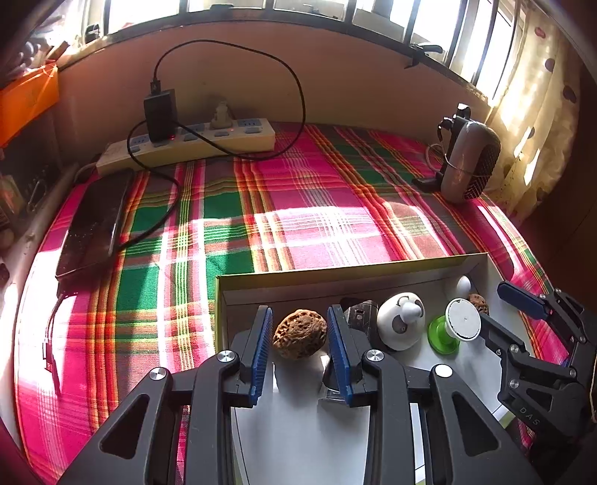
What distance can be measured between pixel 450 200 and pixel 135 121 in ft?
1.723

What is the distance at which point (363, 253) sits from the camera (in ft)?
0.639

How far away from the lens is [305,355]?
4.63 inches

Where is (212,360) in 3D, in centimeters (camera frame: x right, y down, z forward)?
(-3.1, 3.9, 7.3)

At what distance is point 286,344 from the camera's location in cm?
11.4

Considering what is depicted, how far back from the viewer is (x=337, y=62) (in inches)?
11.82

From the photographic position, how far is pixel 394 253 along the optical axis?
0.201 metres

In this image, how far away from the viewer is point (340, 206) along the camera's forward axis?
9.17 inches

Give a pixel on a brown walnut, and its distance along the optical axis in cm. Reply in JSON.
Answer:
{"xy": [299, 334], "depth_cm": 11.4}

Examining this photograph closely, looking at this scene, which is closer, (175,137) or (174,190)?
(174,190)

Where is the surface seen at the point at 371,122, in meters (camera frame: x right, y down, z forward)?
(0.158, -0.281, 0.420)

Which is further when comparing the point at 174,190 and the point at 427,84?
the point at 427,84

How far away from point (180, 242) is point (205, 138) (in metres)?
0.153

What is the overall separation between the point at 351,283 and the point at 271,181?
15.2 cm

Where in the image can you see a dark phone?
(93,224)

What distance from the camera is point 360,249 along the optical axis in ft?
0.648

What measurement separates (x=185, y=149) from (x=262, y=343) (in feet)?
0.865

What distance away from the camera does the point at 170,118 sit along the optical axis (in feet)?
0.743

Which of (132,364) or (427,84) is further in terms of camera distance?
(427,84)

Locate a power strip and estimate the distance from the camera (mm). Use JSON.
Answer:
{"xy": [186, 144], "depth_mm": 241}

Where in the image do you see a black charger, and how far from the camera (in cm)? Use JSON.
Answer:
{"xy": [160, 114], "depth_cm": 21.4}
